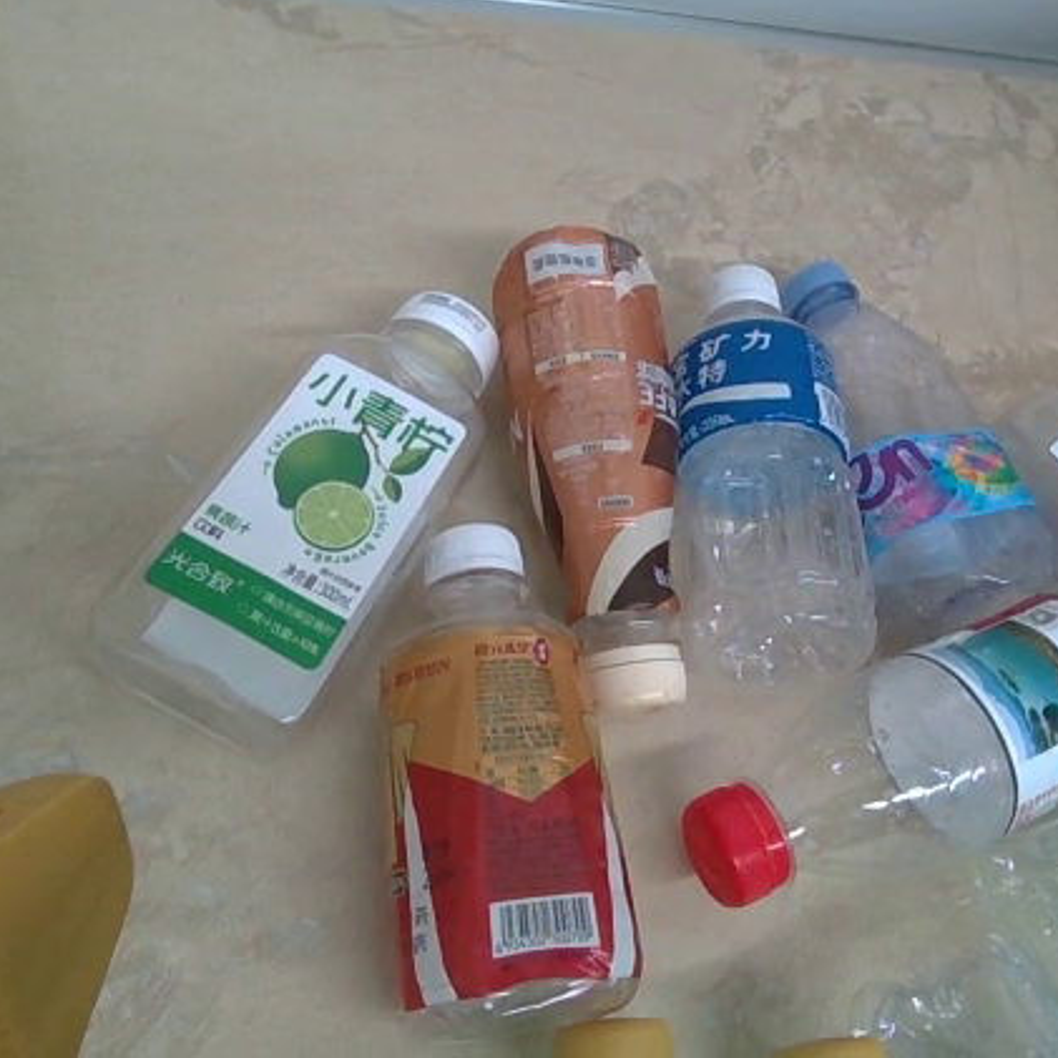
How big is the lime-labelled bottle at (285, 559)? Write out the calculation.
True size ~ 15.6 cm
Edges: (164, 704), (486, 322)
Apparent size = sqrt((486 - 164)**2 + (704 - 322)**2) = 500 px
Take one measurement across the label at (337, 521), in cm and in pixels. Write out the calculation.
True size ~ 5.3 cm
Edges: (235, 463), (394, 554)
Apparent size = sqrt((394 - 235)**2 + (554 - 463)**2) = 183 px
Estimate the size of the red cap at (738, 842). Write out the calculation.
True size ~ 2.8 cm
Edges: (694, 865), (780, 822)
Apparent size = sqrt((780 - 694)**2 + (865 - 822)**2) = 96 px
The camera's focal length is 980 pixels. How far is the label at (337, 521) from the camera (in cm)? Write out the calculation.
Distance = focal length * true size / apparent size = 980 * 5.3 / 183 = 28.4 cm
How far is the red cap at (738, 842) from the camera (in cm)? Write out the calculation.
Distance = focal length * true size / apparent size = 980 * 2.8 / 96 = 28.6 cm
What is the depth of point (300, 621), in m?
0.261
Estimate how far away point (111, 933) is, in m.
0.093
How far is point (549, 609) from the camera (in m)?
0.332
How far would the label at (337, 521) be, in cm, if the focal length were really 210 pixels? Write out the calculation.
Distance = focal length * true size / apparent size = 210 * 5.3 / 183 = 6.1 cm
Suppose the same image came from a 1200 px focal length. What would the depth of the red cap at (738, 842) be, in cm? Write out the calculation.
Distance = focal length * true size / apparent size = 1200 * 2.8 / 96 = 35.0 cm
